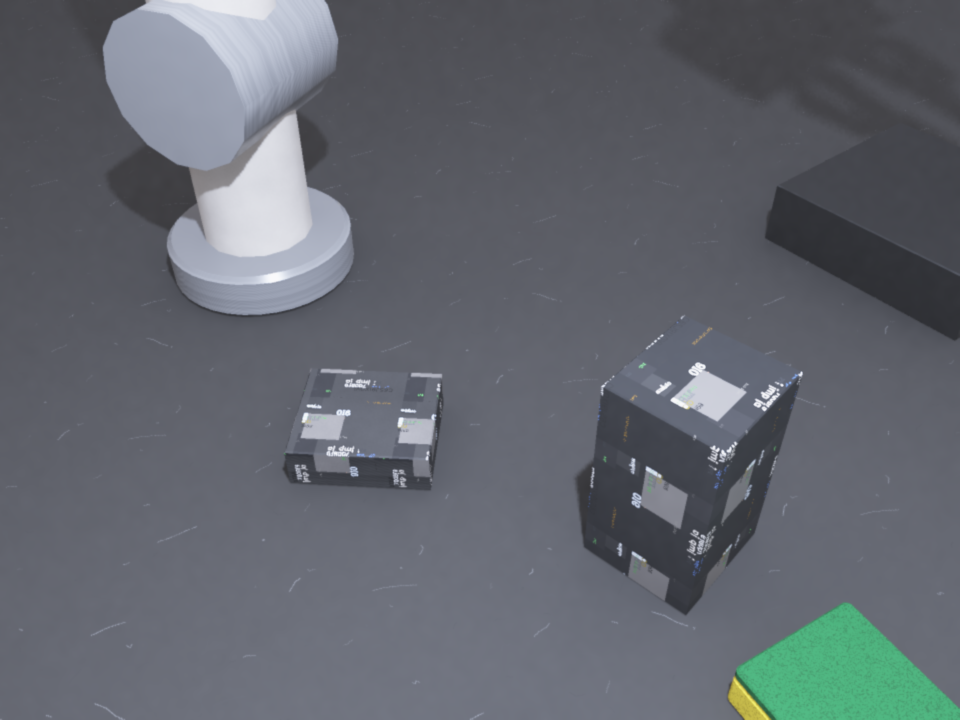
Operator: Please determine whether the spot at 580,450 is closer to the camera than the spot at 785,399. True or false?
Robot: false
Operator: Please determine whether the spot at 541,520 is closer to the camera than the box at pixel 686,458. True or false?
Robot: false
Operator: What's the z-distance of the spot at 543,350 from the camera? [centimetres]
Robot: 64 cm
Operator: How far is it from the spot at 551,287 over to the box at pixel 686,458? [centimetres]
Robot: 30 cm
